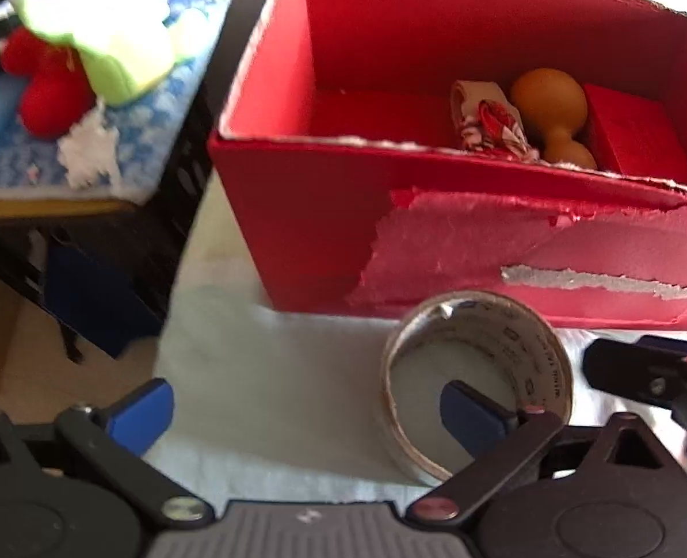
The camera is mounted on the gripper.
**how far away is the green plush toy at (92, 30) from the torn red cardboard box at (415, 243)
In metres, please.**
roughly 0.331 metres

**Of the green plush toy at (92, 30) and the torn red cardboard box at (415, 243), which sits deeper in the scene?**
the green plush toy

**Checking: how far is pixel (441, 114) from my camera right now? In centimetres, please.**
roughly 30.3 centimetres

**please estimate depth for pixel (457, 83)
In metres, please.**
roughly 0.272 metres

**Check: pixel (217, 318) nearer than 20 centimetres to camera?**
no

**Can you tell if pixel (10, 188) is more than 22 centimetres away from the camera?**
yes

